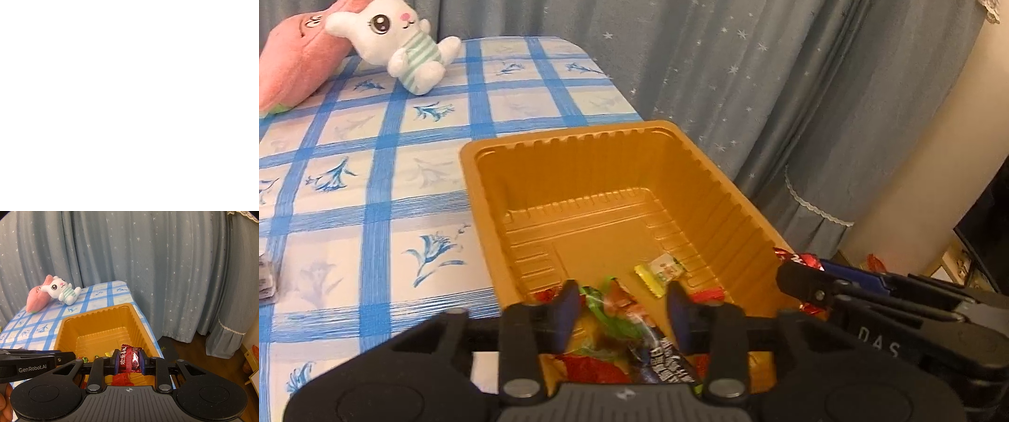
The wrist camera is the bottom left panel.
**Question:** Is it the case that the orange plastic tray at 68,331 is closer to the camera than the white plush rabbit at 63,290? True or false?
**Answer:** True

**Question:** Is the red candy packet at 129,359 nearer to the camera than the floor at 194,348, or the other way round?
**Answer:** The red candy packet

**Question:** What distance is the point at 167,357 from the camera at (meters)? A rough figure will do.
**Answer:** 1.11 m

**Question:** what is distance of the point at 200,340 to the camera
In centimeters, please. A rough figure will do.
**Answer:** 121 cm

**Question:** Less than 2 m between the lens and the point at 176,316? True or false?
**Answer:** True

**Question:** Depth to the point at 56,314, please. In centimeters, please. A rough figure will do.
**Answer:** 48 cm

